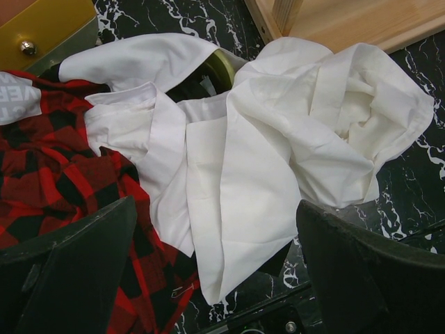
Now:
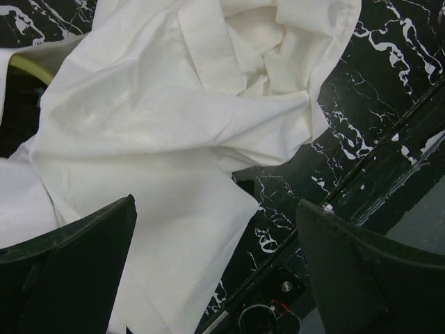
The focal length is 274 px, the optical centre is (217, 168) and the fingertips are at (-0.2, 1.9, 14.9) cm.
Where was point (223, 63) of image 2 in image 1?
[329, 111]
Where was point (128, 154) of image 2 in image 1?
[269, 127]
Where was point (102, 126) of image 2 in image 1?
[263, 102]
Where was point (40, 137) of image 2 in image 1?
[239, 87]
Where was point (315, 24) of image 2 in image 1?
[398, 115]
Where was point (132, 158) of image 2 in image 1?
[267, 131]
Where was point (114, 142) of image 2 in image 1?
[270, 112]
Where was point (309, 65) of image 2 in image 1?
[380, 144]
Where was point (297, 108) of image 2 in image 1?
[363, 169]
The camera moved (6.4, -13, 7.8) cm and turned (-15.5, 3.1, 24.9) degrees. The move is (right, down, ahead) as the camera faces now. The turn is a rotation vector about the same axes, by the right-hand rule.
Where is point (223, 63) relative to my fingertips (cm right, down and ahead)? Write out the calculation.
In image 1: (329, 111)
Lens distortion: small
Corrected for the turn = (329, 111) rotated by (15.5, -3.1, -24.9) degrees = (270, -14)
Disparity in y = -14 - 63 = -77 px
Pixels from centre = -14 - 168 = -182 px
Depth = (focal length · move down - pixels from centre · move ahead) / disparity = (274 · (-13) - (-182) · 7.8) / (-77) = (-3562 - (-1419.6)) / (-77) = -2142.4 / (-77) = 27.8 cm
Right of the camera = (x - centre x) · depth / focal length = (223 - 217) · 27.8 / 274 = 0.6 cm
Down from the camera = (y - centre y) · depth / focal length = (63 - 168) · 27.8 / 274 = -10.7 cm
From the fingertips = (right, down, depth) - fingertips = (0.6, -10.7, 27.8) - (-0.2, 1.9, 14.9) = (0.8, -12.6, 12.9) cm
Between the fingers? no
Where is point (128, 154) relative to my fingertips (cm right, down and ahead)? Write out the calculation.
In image 1: (269, 127)
Lens distortion: small
Corrected for the turn = (269, 127) rotated by (15.5, -3.1, -24.9) degrees = (217, 32)
Disparity in y = 32 - 154 = -122 px
Pixels from centre = 32 - 168 = -136 px
Depth = (focal length · move down - pixels from centre · move ahead) / disparity = (274 · (-13) - (-136) · 7.8) / (-122) = (-3562 - (-1060.8)) / (-122) = -2501.2 / (-122) = 20.5 cm
Right of the camera = (x - centre x) · depth / focal length = (128 - 217) · 20.5 / 274 = -6.7 cm
Down from the camera = (y - centre y) · depth / focal length = (154 - 168) · 20.5 / 274 = -1.0 cm
From the fingertips = (right, down, depth) - fingertips = (-6.7, -1.0, 20.5) - (-0.2, 1.9, 14.9) = (-6.5, -2.9, 5.6) cm
Between the fingers? no
